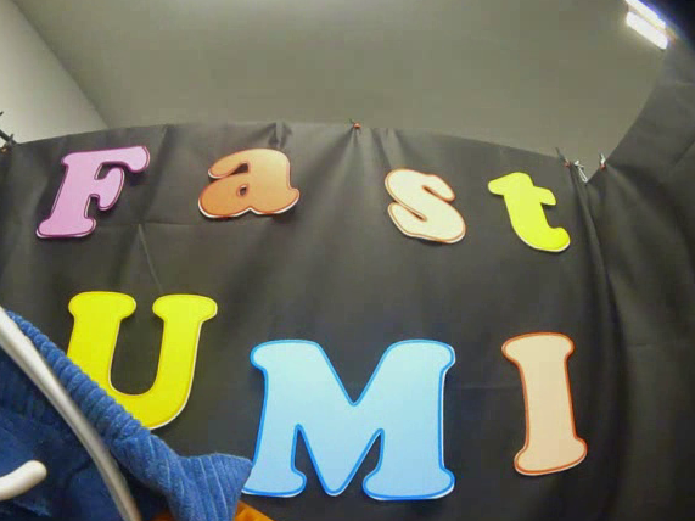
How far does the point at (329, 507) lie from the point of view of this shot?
about 18.7 in
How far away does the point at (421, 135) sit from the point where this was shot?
about 40.9 in
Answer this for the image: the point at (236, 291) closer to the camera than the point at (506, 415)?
nope
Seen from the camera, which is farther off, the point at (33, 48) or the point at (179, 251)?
the point at (33, 48)
